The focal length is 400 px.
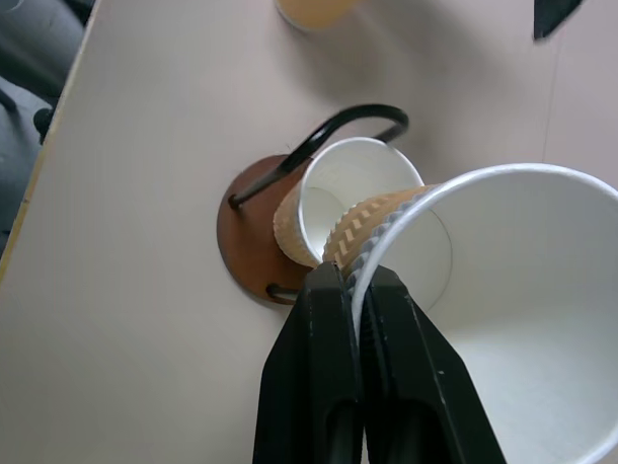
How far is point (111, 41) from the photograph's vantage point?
0.247 m

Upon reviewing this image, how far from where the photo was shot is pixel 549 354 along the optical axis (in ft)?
0.344

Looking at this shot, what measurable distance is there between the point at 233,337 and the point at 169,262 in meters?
0.066

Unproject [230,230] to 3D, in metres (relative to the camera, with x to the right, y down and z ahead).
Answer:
(-0.052, -0.001, 0.264)

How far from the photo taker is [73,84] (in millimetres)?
238

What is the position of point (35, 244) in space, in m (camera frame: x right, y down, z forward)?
(-0.159, 0.007, 0.228)

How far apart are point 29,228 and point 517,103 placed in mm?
423

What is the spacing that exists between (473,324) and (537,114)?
0.362 metres

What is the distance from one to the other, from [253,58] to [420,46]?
15.5 centimetres

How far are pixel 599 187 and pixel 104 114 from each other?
0.257 metres

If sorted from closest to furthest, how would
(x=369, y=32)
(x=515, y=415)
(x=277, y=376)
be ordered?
(x=277, y=376) → (x=515, y=415) → (x=369, y=32)

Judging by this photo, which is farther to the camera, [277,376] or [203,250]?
[203,250]

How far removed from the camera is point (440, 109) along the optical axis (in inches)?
13.89

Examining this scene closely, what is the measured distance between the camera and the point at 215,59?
0.900 feet

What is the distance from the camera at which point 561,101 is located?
42.3 centimetres

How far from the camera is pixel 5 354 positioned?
22.1 cm

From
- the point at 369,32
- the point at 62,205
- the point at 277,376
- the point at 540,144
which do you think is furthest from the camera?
the point at 540,144

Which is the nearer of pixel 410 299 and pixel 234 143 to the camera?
pixel 410 299

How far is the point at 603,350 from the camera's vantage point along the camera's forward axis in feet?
0.309

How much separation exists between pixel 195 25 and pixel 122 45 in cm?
5.1

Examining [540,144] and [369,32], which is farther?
[540,144]

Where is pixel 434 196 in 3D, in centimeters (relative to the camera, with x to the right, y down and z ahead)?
(2.4, -0.7, 7.6)

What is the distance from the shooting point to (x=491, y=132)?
37.8 cm
